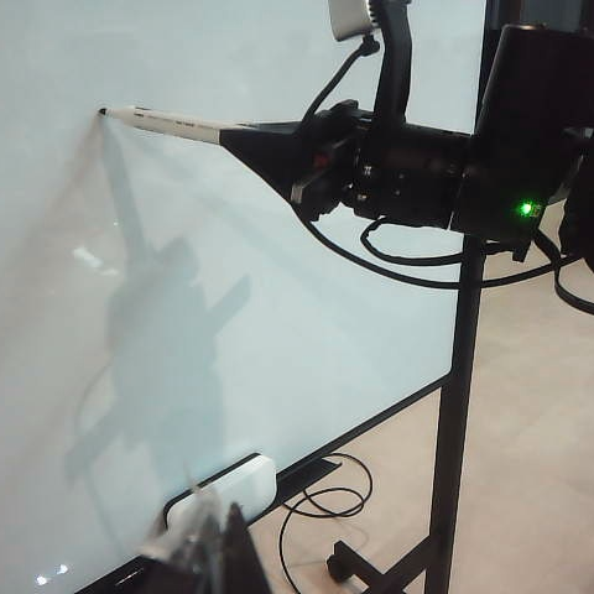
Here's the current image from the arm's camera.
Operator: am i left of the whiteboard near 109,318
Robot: no
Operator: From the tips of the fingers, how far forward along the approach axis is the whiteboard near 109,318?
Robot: 0.337 m
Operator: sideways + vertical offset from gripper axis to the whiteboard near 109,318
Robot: left: 0.131 m, down: 0.163 m
